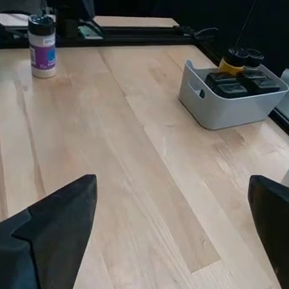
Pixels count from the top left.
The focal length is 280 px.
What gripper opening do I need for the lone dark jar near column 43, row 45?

From the image, the width of the lone dark jar near column 43, row 45 is estimated at 1.9 inches.

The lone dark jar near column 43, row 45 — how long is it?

At full length, the lone dark jar near column 43, row 45 measures close to 4.5 inches.

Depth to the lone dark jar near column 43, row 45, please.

From the viewpoint of this photo, the lone dark jar near column 43, row 45 is 20.1 inches away.

